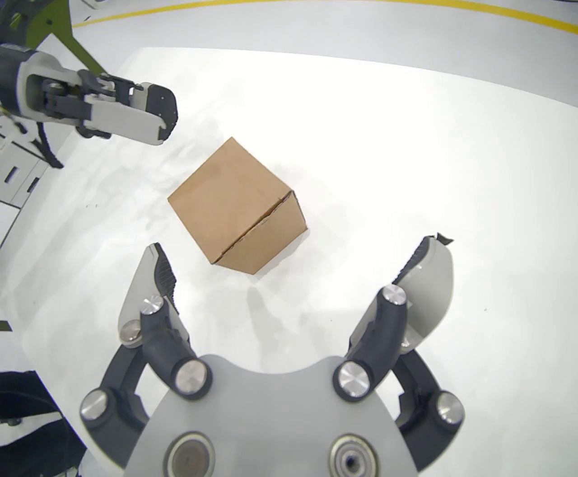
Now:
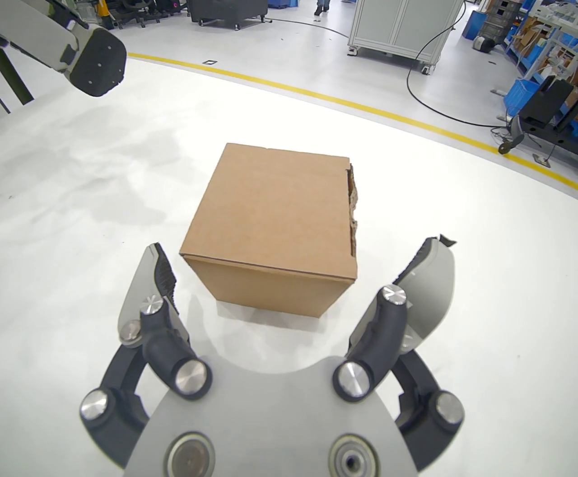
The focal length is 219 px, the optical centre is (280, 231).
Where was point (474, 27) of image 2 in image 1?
out of view
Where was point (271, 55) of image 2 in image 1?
out of view
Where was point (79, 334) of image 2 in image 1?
hidden
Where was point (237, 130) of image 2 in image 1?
[240, 111]
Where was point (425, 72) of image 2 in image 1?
out of view
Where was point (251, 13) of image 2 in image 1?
out of view
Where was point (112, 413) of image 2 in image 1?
on the gripper
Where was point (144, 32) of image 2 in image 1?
out of view
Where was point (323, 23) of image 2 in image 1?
out of view
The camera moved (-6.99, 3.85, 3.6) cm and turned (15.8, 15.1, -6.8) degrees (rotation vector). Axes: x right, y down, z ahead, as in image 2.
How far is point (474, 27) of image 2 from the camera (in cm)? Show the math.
Match in image 1: out of view, so can't triangulate
Depth ≈ 335.4 cm
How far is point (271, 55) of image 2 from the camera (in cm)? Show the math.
Match in image 1: out of view, so can't triangulate
Depth ≈ 229.2 cm
